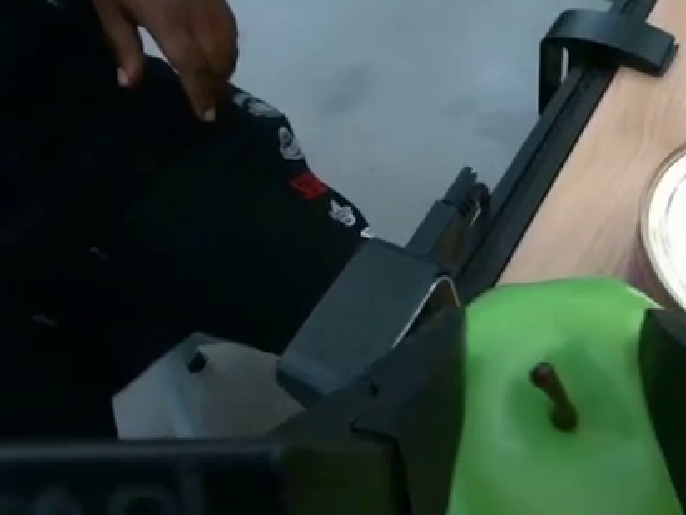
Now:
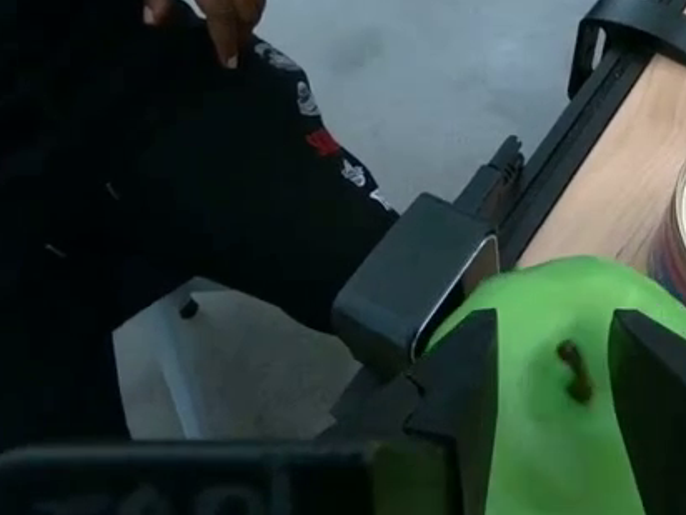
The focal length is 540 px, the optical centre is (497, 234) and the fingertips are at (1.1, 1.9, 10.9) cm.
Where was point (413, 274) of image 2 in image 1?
[360, 325]
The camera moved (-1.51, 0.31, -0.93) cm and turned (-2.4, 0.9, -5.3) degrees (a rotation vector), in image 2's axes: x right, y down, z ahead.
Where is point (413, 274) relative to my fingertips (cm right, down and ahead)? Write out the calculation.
Match in image 1: (360, 325)
Lens distortion: small
Without the rotation = (360, 325) rotated by (2.4, -0.9, 5.3) degrees = (345, 289)
Shift in x = 345 - 413 = -68 px
Pixels from centre = 345 - 497 = -152 px
Depth = (focal length * move right - pixels from centre * move ahead) / shift = (540 * (-1.51) - (-152) * (-0.93)) / (-68) = (-815.4 - 141.36) / (-68) = -956.76 / (-68) = 14.1 cm
Right of the camera = (x - centre x) * depth / focal length = (413 - 497) * 14.1 / 540 = -2.2 cm
Down from the camera = (y - centre y) * depth / focal length = (274 - 234) * 14.1 / 540 = 1.0 cm
From the fingertips = (right, down, depth) - fingertips = (-2.2, 1.0, 14.1) - (1.1, 1.9, 10.9) = (-3.3, -0.9, 3.2) cm
Is that point where the fingertips would close? no
